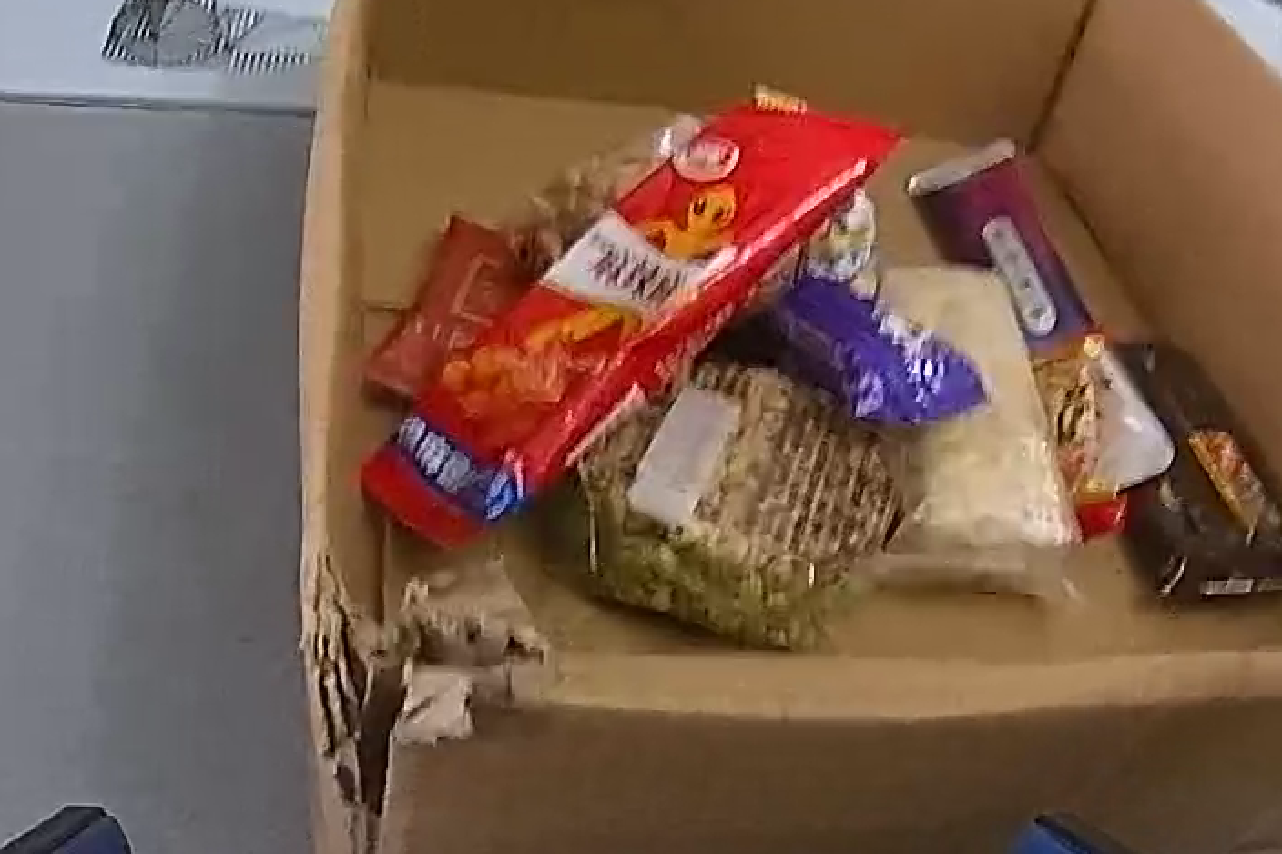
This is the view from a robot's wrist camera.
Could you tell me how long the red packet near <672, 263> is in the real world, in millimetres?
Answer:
My estimate is 141 mm.
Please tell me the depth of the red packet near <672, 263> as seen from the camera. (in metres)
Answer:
Maybe 0.315 m.
